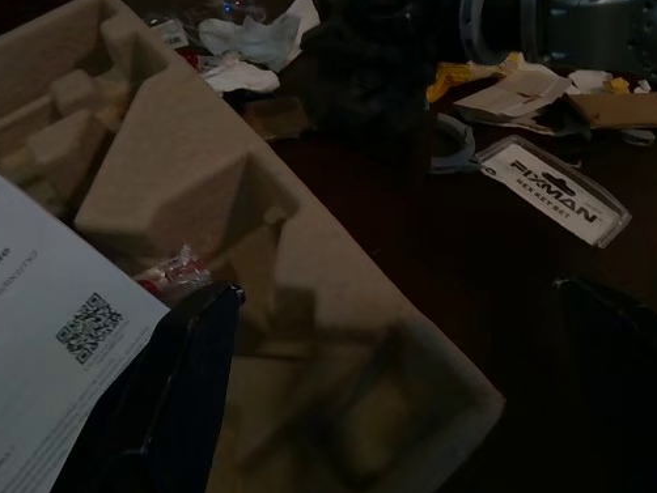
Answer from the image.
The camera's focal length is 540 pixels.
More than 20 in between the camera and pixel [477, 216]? No.
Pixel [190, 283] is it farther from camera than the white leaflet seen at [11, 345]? Yes.
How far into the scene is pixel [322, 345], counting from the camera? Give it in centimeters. Maybe 17.6 cm.
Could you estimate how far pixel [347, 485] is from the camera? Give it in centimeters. About 17.3 cm.
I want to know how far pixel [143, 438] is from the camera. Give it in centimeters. 6.7 cm.
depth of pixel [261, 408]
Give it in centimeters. The camera is 17.5 cm from pixel [261, 408].
